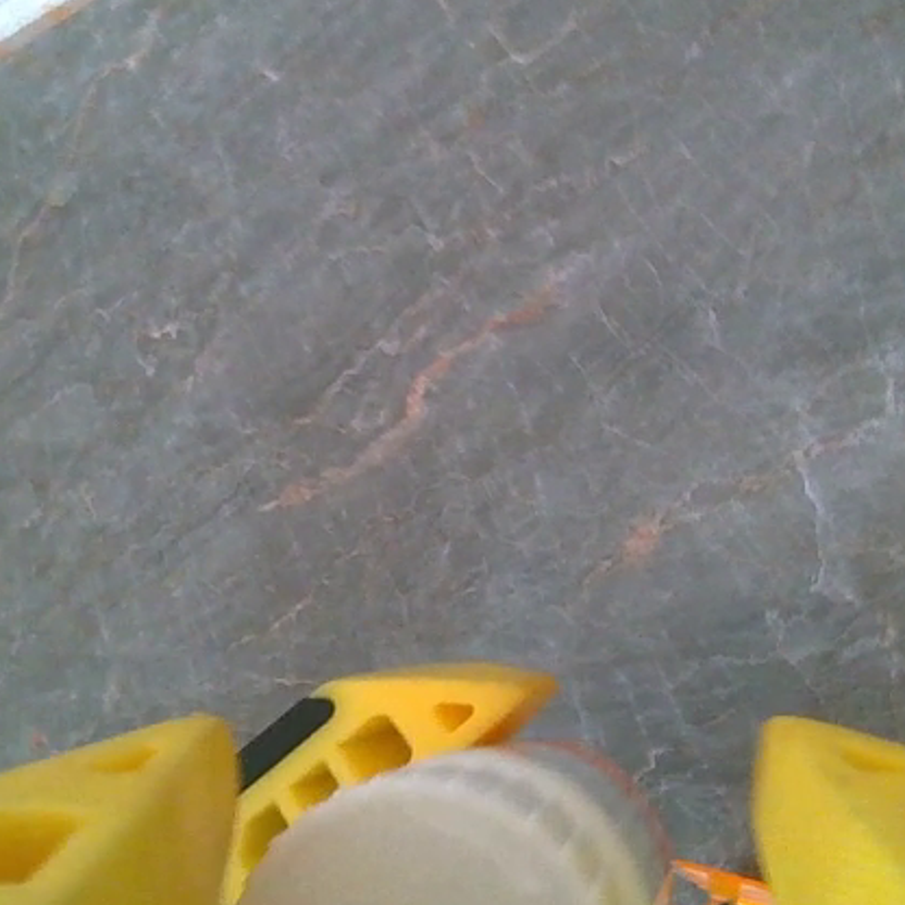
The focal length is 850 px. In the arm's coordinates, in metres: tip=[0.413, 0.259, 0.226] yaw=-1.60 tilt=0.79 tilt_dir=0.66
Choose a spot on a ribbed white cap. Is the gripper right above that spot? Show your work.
Ribbed white cap: pixel (442, 884)
Going straight down, the gripper lands at: (497, 758)
Gap right in the image: about 0.002 m
Gap up in the image: about -0.009 m
Image right, in the arm's axes = (cos(yaw), sin(yaw)) = (cos(-1.60), sin(-1.60)) = (-0.029, -1.000)
Image up, in the arm's axes = (-sin(yaw), cos(yaw)) = (1.000, -0.029)
Move = gap right * image right + gap up * image up = 0.002 * (-0.029, -1.000) + (-0.009) * (1.000, -0.029) = (-0.009, -0.002) m
Goal = tip + move = (0.413, 0.259) + (-0.009, -0.002) = (0.404, 0.257) m
Length of the move = sqrt((-0.009)^2 + (-0.002)^2) = 0.009 m
Lined up (within 0.02 m)? 0.009 < 0.02, so yes
